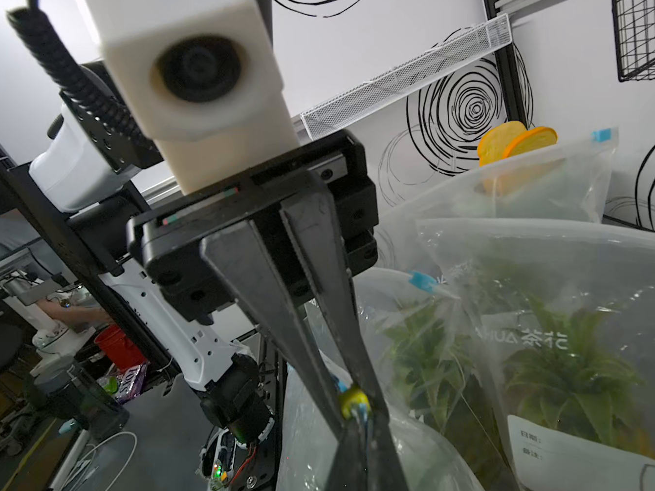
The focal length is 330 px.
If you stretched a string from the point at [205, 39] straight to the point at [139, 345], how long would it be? Roughly 0.899 meters
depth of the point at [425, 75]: Roughly 0.678 meters
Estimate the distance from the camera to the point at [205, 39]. Roughly 0.070 meters
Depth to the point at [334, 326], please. Roughly 0.108 meters
